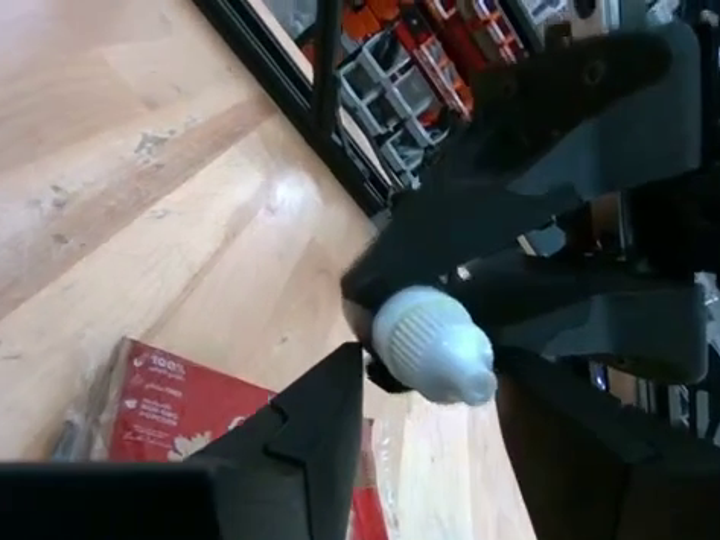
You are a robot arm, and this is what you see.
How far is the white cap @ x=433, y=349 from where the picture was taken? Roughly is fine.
Its depth is about 3 inches.
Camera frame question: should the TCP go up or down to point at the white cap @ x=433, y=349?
Move the hand up.
